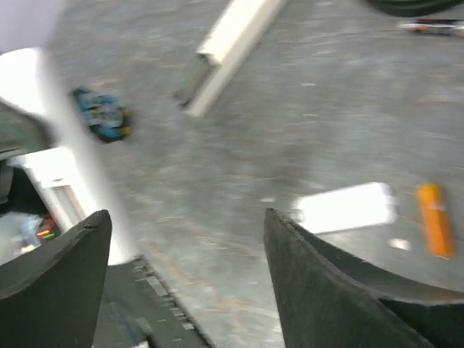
Operator: Does the end effector have to travel left to line up with the orange battery at (429, 192)? True or false?
Robot: False.
Operator: Along the tool's pointing axis, how far past the tip is the orange battery at (429, 192)? Use a full sentence.
Robot: The remaining forward travel before the fingers are even with the orange battery at (429, 192) is 0.046 m.
Operator: How far from the tips of my gripper is the dark battery at (454, 27)? Use a full sentence.
Robot: The gap from the gripper tips to the dark battery at (454, 27) is around 0.210 m.
